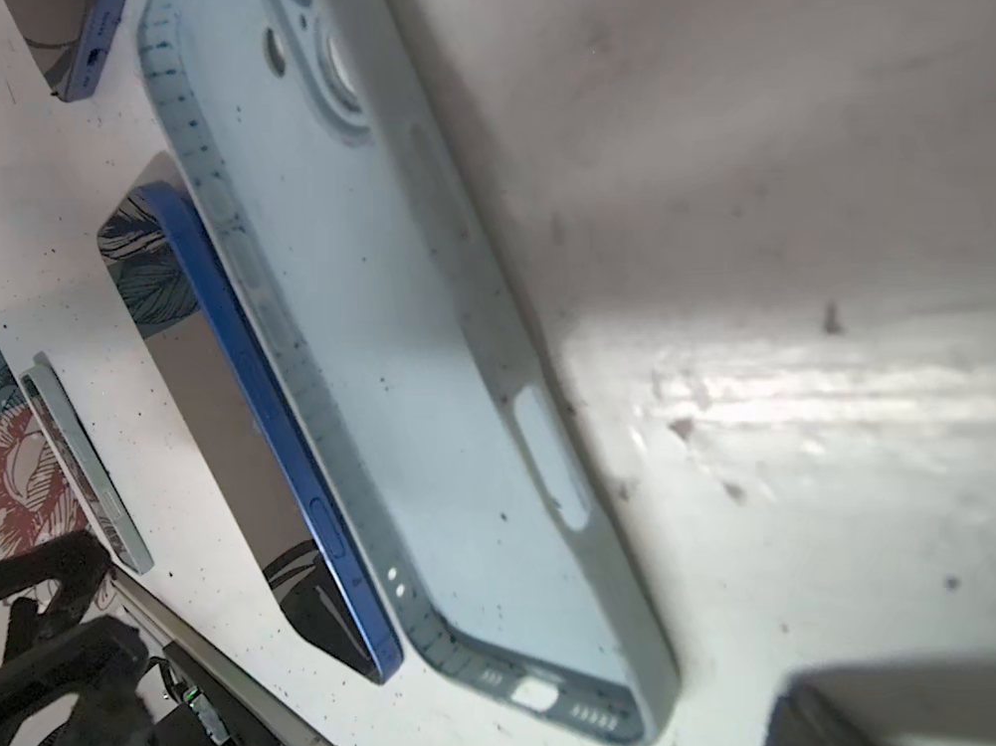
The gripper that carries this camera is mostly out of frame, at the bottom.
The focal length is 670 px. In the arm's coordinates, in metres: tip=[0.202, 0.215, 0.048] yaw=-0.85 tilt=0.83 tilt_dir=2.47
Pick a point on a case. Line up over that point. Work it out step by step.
Case: pixel (402, 330)
Going straight down, the gripper lands at: (581, 598)
Error right in the picture ≈ -0.046 m
Error up in the picture ≈ 0.027 m
Picture right, in the arm's axes = (cos(yaw), sin(yaw)) = (cos(-0.85), sin(-0.85)) = (0.660, -0.751)
Picture up, in the arm's axes = (-sin(yaw), cos(yaw)) = (0.751, 0.660)
Move = error right × picture right + error up × picture up = -0.046 × (0.660, -0.751) + 0.027 × (0.751, 0.660) = (-0.010, 0.052) m
New position = tip + move = (0.202, 0.215) + (-0.010, 0.052) = (0.192, 0.267) m
Distance to move = √((-0.010)² + 0.052²) = 0.053 m
Lined up already (within 0.02 m)? 0.053 ≥ 0.02, so no
